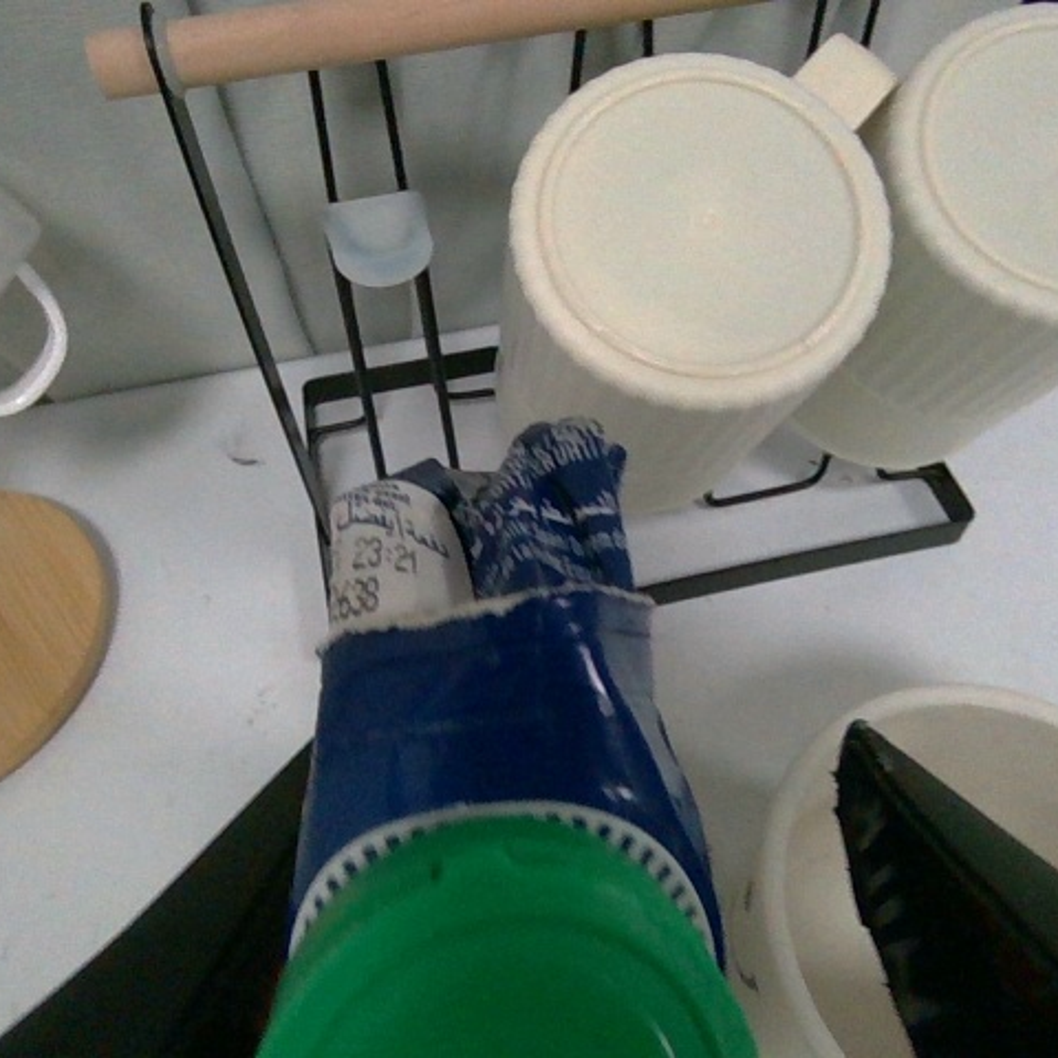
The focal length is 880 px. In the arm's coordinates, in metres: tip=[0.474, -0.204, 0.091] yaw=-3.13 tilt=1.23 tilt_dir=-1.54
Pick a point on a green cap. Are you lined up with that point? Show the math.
Green cap: pixel (508, 937)
Going straight down, the gripper lands at: (577, 727)
Error right in the picture ≈ -0.007 m
Error up in the picture ≈ -0.034 m
Picture right, in the arm's axes = (cos(yaw), sin(yaw)) = (cos(-3.13), sin(-3.13)) = (-1.000, -0.012)
Picture up, in the arm's axes = (-sin(yaw), cos(yaw)) = (0.012, -1.000)
Move = error right * picture right + error up * picture up = -0.007 * (-1.000, -0.012) + (-0.034) * (0.012, -1.000) = (0.007, 0.034) m
New position = tip + move = (0.474, -0.204) + (0.007, 0.034) = (0.481, -0.170) m
Distance to move = sqrt(0.007^2 + 0.034^2) = 0.035 m
Lined up (within 0.02 m)? 0.035 >= 0.02, so no
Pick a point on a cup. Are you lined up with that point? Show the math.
Cup: pixel (699, 263)
Going straight down, the gripper lands at: (577, 727)
Error right in the picture ≈ 0.028 m
Error up in the picture ≈ 0.099 m
Picture right, in the arm's axes = (cos(yaw), sin(yaw)) = (cos(-3.13), sin(-3.13)) = (-1.000, -0.012)
Picture up, in the arm's axes = (-sin(yaw), cos(yaw)) = (0.012, -1.000)
Move = error right * picture right + error up * picture up = 0.028 * (-1.000, -0.012) + 0.099 * (0.012, -1.000) = (-0.027, -0.099) m
New position = tip + move = (0.474, -0.204) + (-0.027, -0.099) = (0.447, -0.303) m
Distance to move = sqrt((-0.027)^2 + (-0.099)^2) = 0.103 m
Lined up (within 0.02 m)? 0.103 >= 0.02, so no
